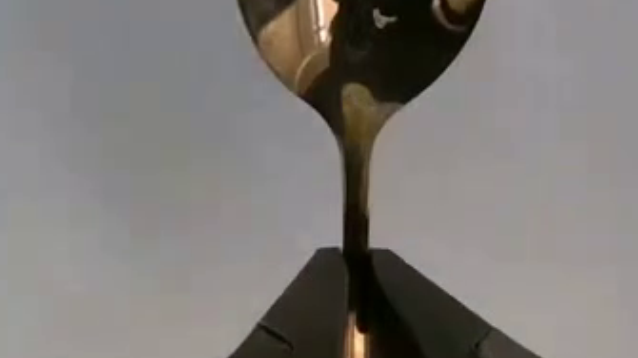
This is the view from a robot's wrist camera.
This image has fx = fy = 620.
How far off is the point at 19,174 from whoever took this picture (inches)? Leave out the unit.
5.4
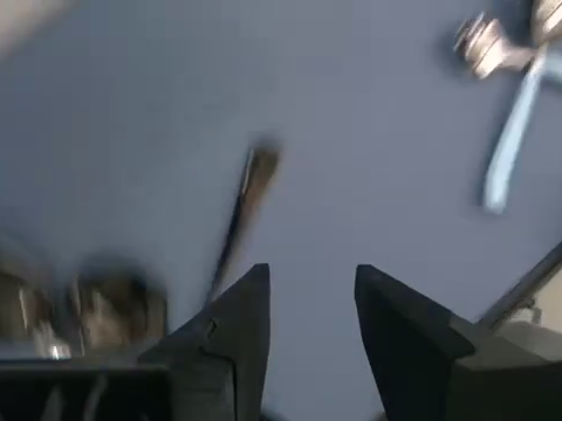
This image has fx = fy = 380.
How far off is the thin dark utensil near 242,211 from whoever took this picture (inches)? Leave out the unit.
8.0
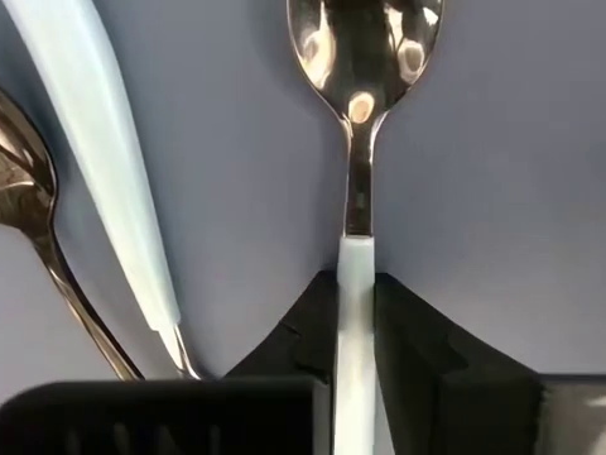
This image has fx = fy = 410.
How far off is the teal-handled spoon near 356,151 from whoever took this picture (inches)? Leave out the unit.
3.0
